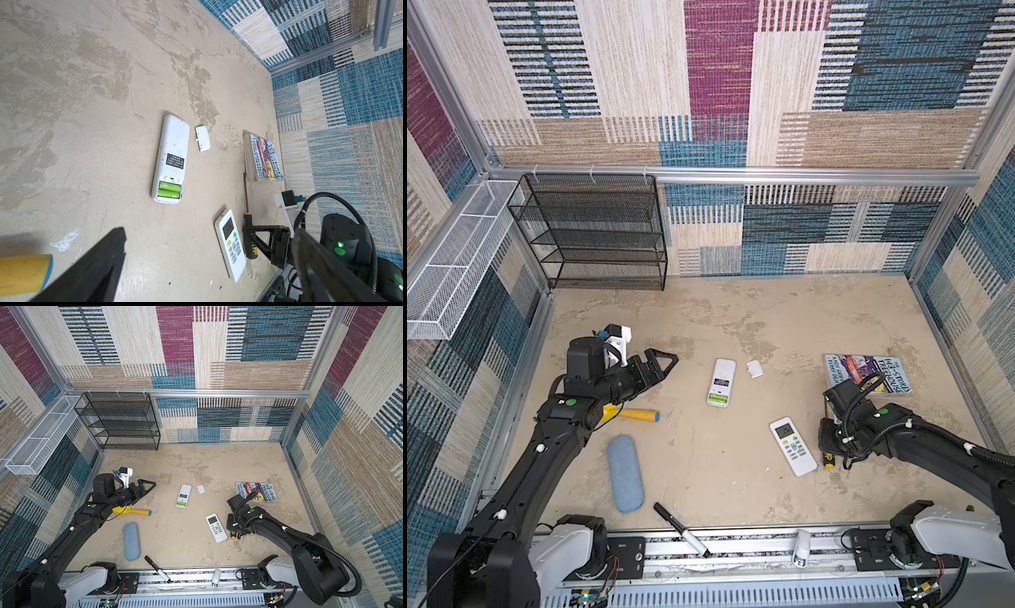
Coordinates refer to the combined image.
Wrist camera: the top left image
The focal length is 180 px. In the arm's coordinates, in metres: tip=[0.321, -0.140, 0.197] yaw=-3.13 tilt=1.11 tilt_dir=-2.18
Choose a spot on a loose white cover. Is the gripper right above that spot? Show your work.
Loose white cover: at (202, 137)
Going straight down, the gripper lands at: (82, 221)
Error right in the image ≈ 0.190 m
Error up in the image ≈ 0.140 m
Image right, in the arm's axes = (cos(yaw), sin(yaw)) = (cos(-3.13), sin(-3.13)) = (-1.000, -0.012)
Image up, in the arm's axes = (-sin(yaw), cos(yaw)) = (0.012, -1.000)
Move = error right × image right + error up × image up = 0.190 × (-1.000, -0.012) + 0.140 × (0.012, -1.000) = (-0.188, -0.142) m
Target = tip + move = (0.321, -0.140) + (-0.188, -0.142) = (0.133, -0.282) m
Distance to move = √((-0.188)² + (-0.142)²) = 0.236 m
Lined up (within 0.02 m)? 0.236 ≥ 0.02, so no
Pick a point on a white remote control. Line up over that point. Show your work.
White remote control: at (170, 159)
Going straight down, the gripper lands at: (82, 221)
Error right in the image ≈ 0.101 m
Error up in the image ≈ 0.081 m
Image right, in the arm's axes = (cos(yaw), sin(yaw)) = (cos(-3.13), sin(-3.13)) = (-1.000, -0.012)
Image up, in the arm's axes = (-sin(yaw), cos(yaw)) = (0.012, -1.000)
Move = error right × image right + error up × image up = 0.101 × (-1.000, -0.012) + 0.081 × (0.012, -1.000) = (-0.100, -0.082) m
Target = tip + move = (0.321, -0.140) + (-0.100, -0.082) = (0.221, -0.222) m
Distance to move = √((-0.100)² + (-0.082)²) = 0.129 m
Lined up to begin with (within 0.02 m)? 0.129 ≥ 0.02, so no
